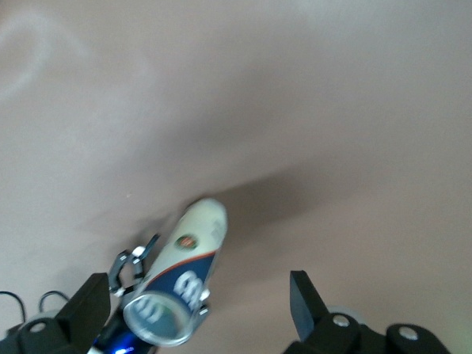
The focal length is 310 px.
How far forward until the jaws are level with the can @ (183, 278) in cm? Digits only.
17
Give me the side offset to the can @ (183, 278), measured from the fingertips. (in cm)
left: 3
